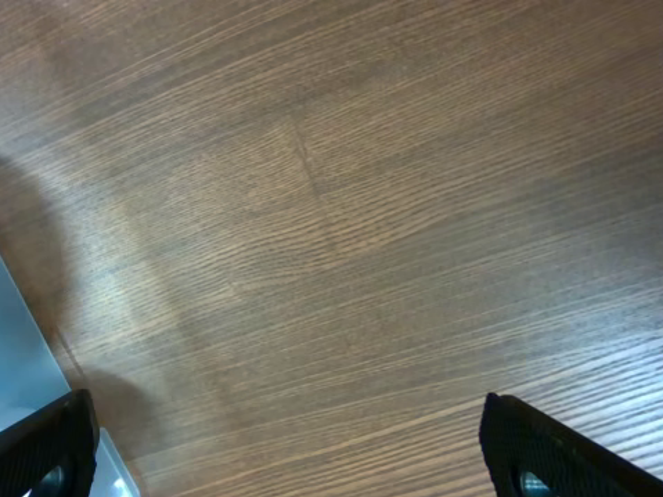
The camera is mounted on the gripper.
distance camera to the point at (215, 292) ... 30.5 cm
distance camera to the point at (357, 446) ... 31.4 cm
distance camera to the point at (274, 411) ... 31.3 cm
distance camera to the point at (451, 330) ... 30.2 cm
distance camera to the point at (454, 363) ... 30.4 cm
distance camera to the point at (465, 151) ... 28.9 cm
